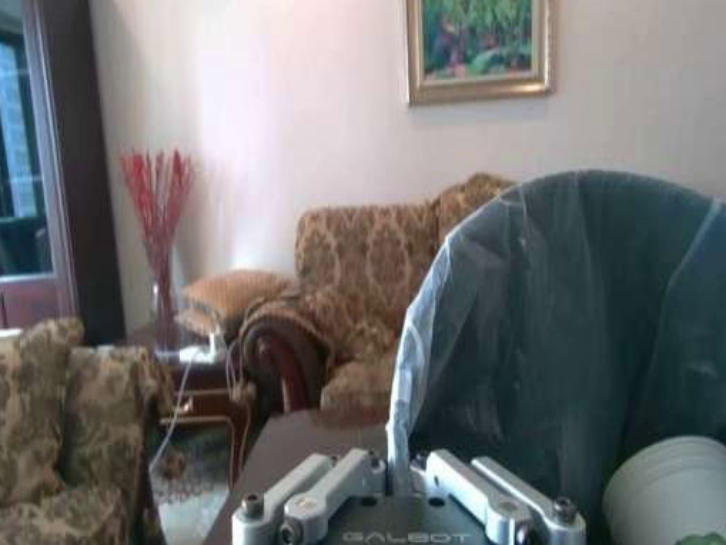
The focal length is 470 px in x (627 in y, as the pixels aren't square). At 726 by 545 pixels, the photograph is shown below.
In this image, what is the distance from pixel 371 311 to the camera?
2379 millimetres

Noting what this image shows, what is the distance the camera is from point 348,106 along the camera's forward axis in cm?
267.6

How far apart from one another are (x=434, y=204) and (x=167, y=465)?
1.605 metres

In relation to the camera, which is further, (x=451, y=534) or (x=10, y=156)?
(x=10, y=156)

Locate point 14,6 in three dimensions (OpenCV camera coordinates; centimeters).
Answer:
(-171.7, -98.2, 232.0)

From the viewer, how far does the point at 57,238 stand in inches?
95.22

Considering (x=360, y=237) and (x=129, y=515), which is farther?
(x=360, y=237)

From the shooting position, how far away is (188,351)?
6.674 ft

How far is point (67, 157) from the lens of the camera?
8.003 ft

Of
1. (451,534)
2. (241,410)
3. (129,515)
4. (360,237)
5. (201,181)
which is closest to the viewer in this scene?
(451,534)

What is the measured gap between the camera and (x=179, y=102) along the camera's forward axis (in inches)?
107.70

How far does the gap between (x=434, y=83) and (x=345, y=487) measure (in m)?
2.645

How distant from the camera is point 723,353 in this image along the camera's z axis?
0.739ft

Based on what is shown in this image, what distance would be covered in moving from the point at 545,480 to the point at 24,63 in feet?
9.608

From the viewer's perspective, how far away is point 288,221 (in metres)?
2.746

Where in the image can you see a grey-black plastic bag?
(591, 314)

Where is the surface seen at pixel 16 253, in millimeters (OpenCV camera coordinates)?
(-1849, -76, 2477)

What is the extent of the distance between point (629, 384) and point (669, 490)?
42 millimetres
